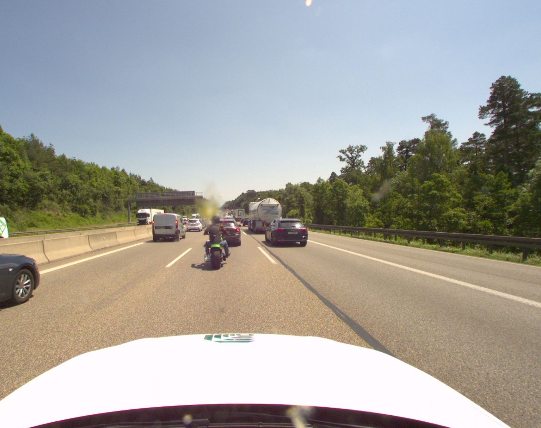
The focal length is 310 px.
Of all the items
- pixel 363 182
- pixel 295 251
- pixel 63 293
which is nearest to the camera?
pixel 63 293

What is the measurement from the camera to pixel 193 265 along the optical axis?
9443 millimetres

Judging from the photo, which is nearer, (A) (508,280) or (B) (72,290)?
(B) (72,290)

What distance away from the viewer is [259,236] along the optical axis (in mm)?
25876

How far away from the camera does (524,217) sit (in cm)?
3244

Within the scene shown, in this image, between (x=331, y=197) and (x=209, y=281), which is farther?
(x=331, y=197)

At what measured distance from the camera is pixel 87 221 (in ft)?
211

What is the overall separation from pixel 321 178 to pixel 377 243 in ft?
172

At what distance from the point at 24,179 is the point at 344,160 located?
2738 inches

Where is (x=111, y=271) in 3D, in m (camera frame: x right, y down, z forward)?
(-4.76, 1.68, 8.52)

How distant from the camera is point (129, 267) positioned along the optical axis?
9168 mm

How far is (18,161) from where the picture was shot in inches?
1866

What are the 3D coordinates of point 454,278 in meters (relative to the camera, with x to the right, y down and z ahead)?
(4.28, 1.52, 8.04)

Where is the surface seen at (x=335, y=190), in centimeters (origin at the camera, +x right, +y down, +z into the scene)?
(1143, -424, 5860)

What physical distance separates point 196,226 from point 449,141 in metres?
39.2

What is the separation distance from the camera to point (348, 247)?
16.0 metres

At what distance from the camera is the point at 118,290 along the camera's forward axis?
615 centimetres

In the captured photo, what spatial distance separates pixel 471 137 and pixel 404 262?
68486 millimetres

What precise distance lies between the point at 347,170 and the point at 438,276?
74.1m

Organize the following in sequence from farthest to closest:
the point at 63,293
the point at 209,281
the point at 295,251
the point at 295,251 > the point at 209,281 > the point at 63,293

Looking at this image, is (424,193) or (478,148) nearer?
(424,193)

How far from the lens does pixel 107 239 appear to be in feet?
50.5

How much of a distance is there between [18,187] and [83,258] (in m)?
46.5
